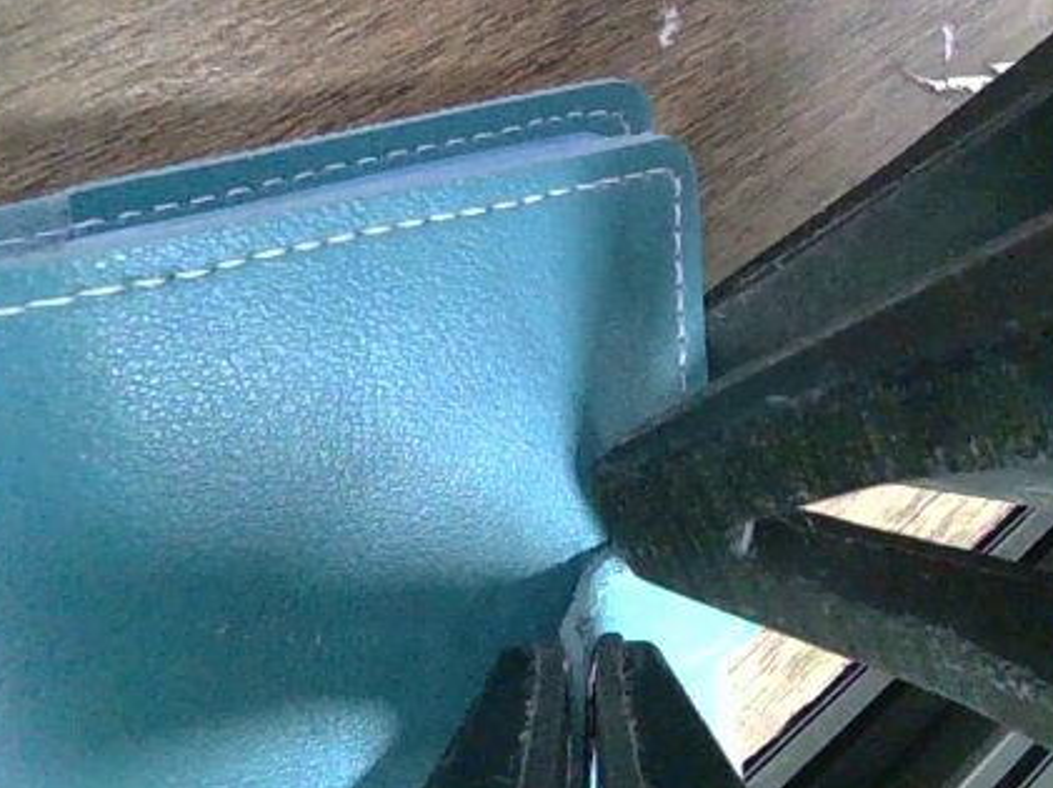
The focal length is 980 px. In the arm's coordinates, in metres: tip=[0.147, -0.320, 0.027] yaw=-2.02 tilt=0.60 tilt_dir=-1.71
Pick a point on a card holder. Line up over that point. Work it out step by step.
Card holder: at (268, 486)
Where the gripper would land: (581, 701)
Gap right in the image ≈ -0.027 m
Gap up in the image ≈ 0.028 m
Image right, in the arm's axes = (cos(yaw), sin(yaw)) = (cos(-2.02), sin(-2.02)) = (-0.434, -0.901)
Image up, in the arm's axes = (-sin(yaw), cos(yaw)) = (0.901, -0.434)
Move = gap right * image right + gap up * image up = -0.027 * (-0.434, -0.901) + 0.028 * (0.901, -0.434) = (0.037, 0.012) m
Goal = tip + move = (0.147, -0.320) + (0.037, 0.012) = (0.184, -0.308) m
Length of the move = sqrt(0.037^2 + 0.012^2) = 0.039 m
Lined up before moving (within 0.02 m)? 0.039 >= 0.02, so no
